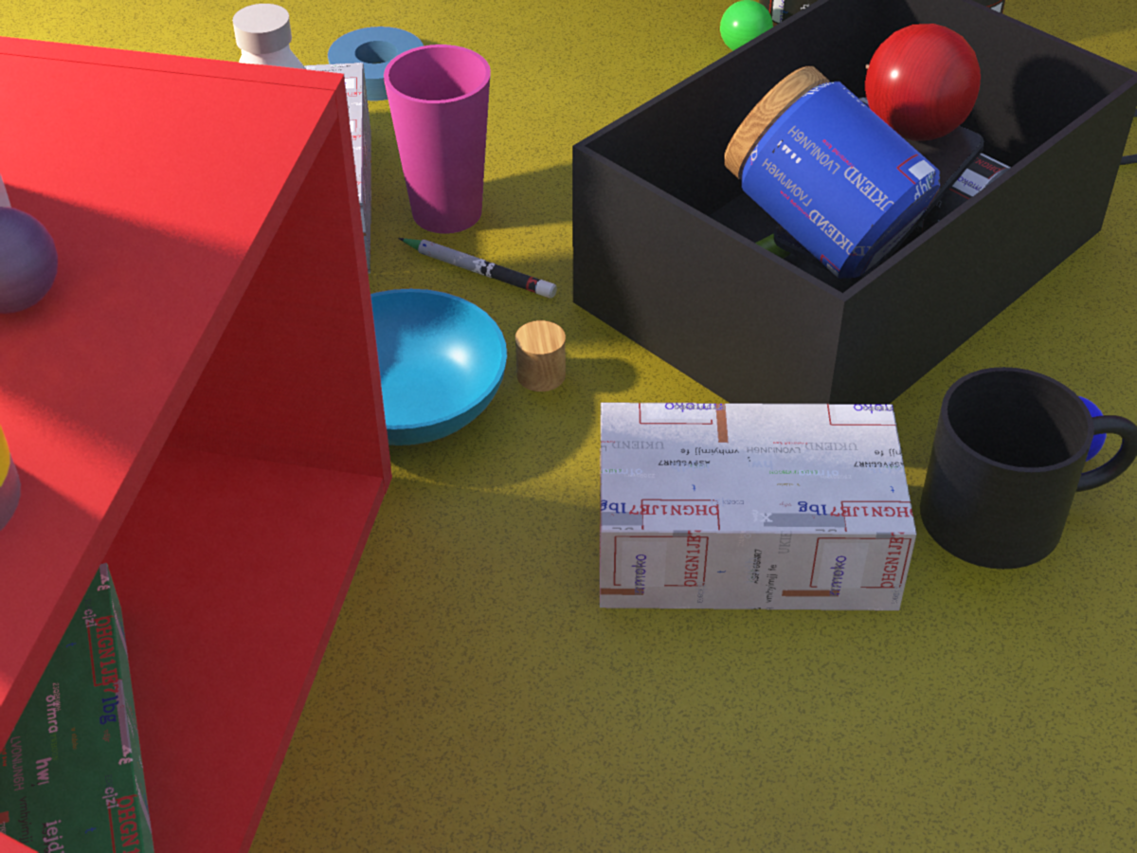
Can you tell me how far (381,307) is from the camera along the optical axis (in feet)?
3.200

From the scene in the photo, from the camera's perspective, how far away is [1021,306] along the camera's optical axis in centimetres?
101.8

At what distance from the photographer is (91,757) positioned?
0.723 metres

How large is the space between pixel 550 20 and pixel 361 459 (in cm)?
51.5

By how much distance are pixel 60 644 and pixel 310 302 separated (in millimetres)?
206

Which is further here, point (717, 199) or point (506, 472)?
point (717, 199)

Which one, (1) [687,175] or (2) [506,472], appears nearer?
(2) [506,472]

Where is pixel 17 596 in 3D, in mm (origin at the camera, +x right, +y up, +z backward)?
(-176, -54, -513)

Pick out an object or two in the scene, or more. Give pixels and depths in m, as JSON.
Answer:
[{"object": "mug", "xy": [1018, 433], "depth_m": 0.893}, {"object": "jar", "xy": [831, 172], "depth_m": 0.896}]

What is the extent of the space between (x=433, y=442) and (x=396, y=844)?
26.3 centimetres

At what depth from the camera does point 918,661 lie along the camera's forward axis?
0.822 meters

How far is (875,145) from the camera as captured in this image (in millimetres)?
898

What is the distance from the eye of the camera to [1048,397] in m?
0.866

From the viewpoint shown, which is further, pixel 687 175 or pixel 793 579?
pixel 687 175

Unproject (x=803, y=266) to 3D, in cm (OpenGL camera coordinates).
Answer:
(15.3, 10.4, -104.2)

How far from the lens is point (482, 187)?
107.0cm

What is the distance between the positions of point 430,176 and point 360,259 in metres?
0.256

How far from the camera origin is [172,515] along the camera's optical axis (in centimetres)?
87.7
